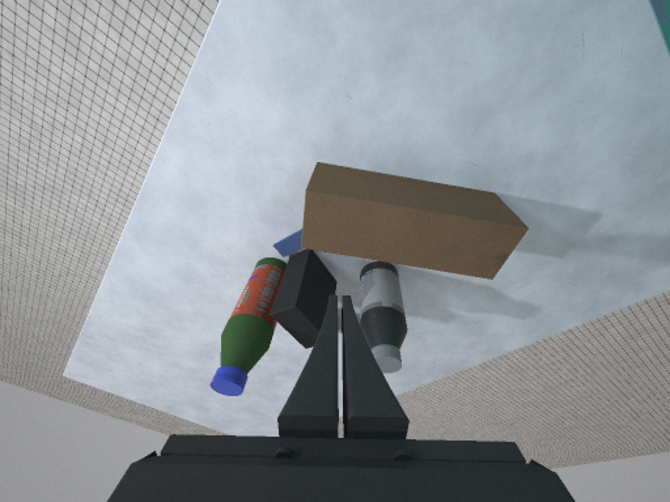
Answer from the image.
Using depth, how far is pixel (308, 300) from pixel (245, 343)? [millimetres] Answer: 74
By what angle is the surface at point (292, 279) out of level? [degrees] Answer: 90
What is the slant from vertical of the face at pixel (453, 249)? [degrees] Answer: 90
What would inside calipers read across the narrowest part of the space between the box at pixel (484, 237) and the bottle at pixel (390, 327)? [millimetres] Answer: 54
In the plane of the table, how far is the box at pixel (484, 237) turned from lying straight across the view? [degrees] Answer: 8
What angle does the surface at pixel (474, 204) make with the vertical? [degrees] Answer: 0
